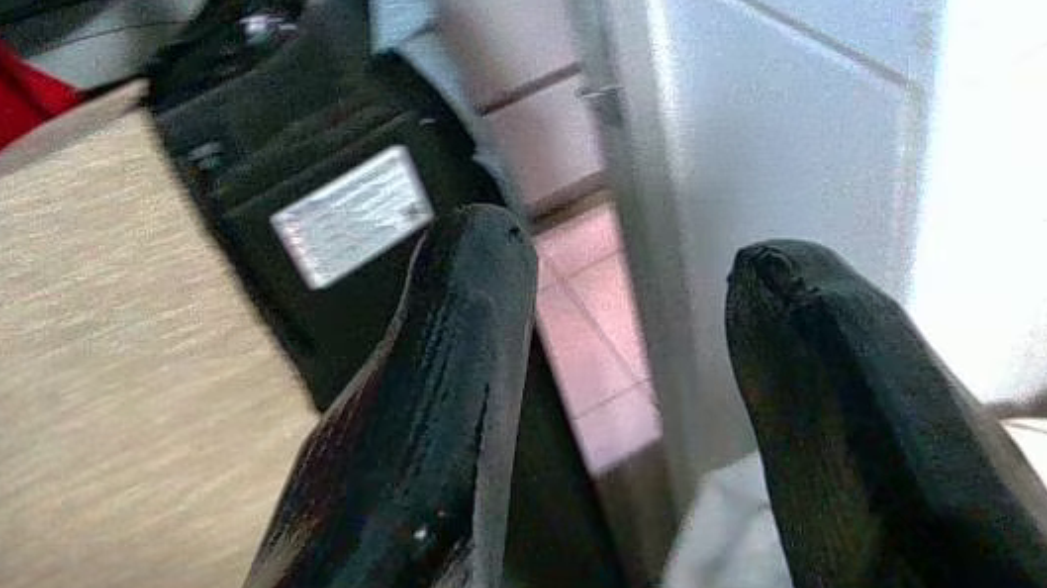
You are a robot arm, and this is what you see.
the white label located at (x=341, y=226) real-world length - 6 cm
